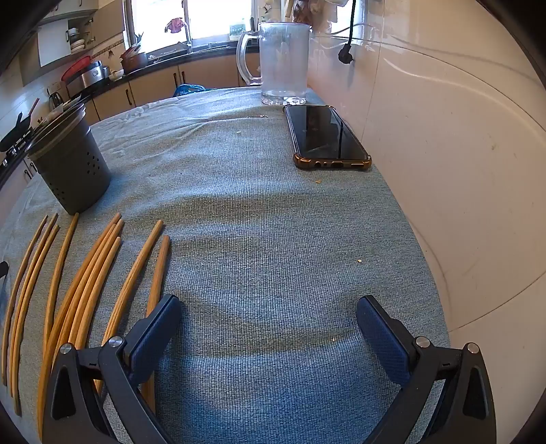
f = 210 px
> what is distance between the white tiled wall near (x=444, y=171) and the chopsticks near (x=92, y=283)
I need it in mm.
It's about 405 mm.
> What's the depth of the white tiled wall near (x=444, y=171) in this frame? I need it in mm.
The camera is 205 mm from the white tiled wall near (x=444, y=171).
> Distance between the spot at (x=443, y=195) and the black phone near (x=328, y=137) please
I need it in mm.
It comes to 188 mm.
> So how far away from us is the black phone near (x=328, y=137) in this picture? I need it in mm.
The depth is 205 mm.
> Looking from the camera, how much further away is the spot at (x=246, y=126) than the chopsticks near (x=92, y=283)? I need it in mm.
128 mm farther.
> In three-dimensional space, how far apart are the spot at (x=384, y=346) and the spot at (x=246, y=126)? I need it in mm.
roughly 261 mm
